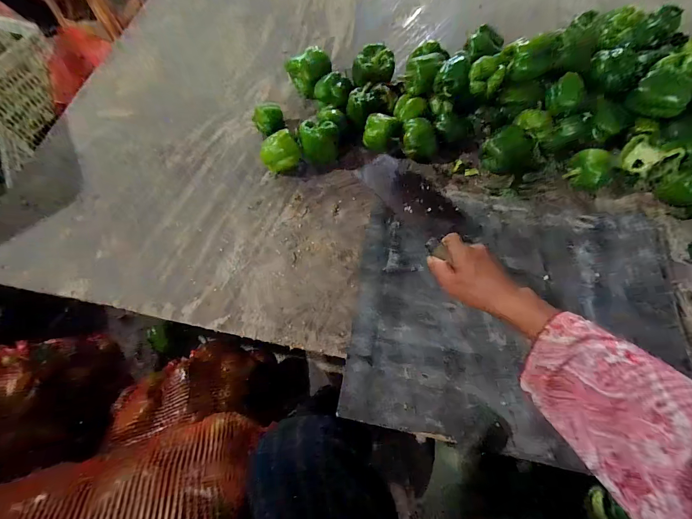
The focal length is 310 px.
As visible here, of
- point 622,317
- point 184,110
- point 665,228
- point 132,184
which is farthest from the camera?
point 184,110

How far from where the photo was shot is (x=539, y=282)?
45.8 centimetres

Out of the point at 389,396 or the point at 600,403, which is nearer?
the point at 600,403

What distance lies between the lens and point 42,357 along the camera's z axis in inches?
24.74

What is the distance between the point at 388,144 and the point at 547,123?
26.7 cm

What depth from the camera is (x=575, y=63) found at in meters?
0.526

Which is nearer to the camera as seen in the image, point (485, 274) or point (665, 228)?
point (485, 274)

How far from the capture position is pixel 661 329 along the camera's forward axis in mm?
424

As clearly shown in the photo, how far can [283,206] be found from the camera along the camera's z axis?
56.0 cm

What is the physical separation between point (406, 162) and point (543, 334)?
0.369 meters

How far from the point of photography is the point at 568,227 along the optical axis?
49.2 cm

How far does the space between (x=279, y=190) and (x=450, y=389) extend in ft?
1.393

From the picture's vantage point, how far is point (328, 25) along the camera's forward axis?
2.557ft

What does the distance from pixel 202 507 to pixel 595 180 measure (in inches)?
28.01

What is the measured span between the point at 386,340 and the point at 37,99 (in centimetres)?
141.4

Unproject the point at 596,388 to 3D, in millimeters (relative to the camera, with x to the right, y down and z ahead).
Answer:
(229, 118, 284)

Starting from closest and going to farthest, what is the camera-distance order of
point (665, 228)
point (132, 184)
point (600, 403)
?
point (600, 403) < point (665, 228) < point (132, 184)

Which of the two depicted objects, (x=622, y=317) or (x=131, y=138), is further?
(x=131, y=138)

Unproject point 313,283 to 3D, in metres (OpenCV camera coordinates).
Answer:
(-0.051, 0.038, 0.494)

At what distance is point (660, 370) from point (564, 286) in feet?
0.679

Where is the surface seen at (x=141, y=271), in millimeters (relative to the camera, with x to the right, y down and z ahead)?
(-345, 19, 524)

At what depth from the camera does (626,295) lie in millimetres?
442

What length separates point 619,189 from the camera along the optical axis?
0.532m
